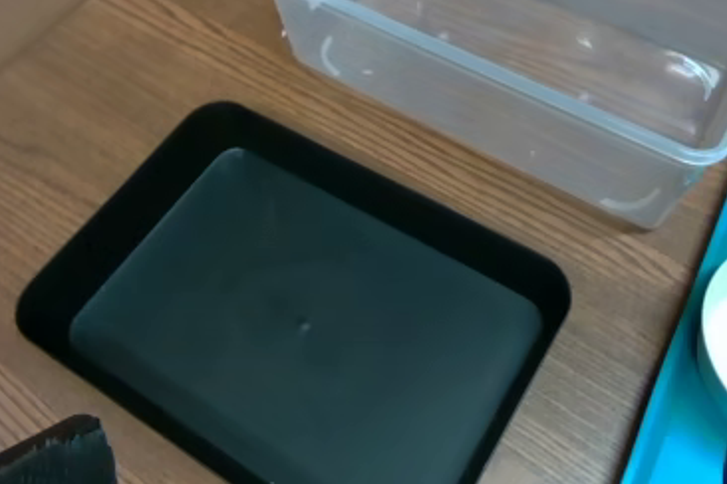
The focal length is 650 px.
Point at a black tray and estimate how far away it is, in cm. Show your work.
Location: (312, 322)
Endpoints: (87, 221), (497, 439)
Size in pixels = sqrt((497 - 87)**2 + (439 - 221)**2) = 464 px
True size ~ 27.2 cm
Distance from the camera = focal length * true size / size in pixels = 650 * 27.2 / 464 = 38.1 cm
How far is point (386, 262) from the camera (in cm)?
40.7
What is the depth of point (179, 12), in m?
0.525
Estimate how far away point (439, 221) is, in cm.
39.6
